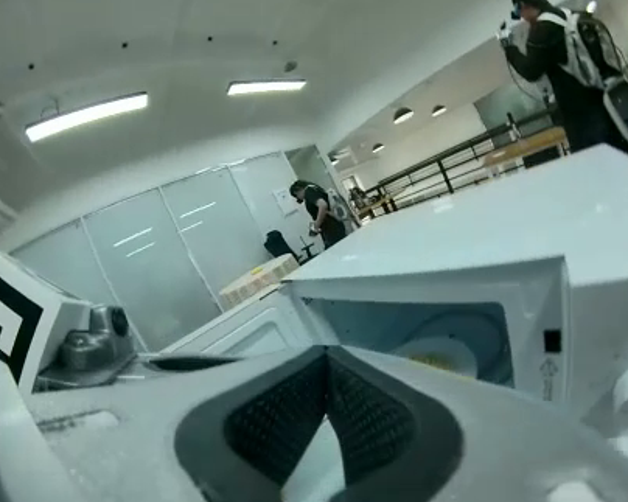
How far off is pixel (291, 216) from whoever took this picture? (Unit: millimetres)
Approx. 3901 mm
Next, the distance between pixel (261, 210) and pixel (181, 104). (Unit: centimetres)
Approx. 212.9 cm
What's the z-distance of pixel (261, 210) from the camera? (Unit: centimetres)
Approx. 363.4 cm
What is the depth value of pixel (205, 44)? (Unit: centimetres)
Approx. 219.2 cm
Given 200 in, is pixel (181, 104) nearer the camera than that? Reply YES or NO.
YES
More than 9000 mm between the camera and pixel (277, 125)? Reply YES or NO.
NO
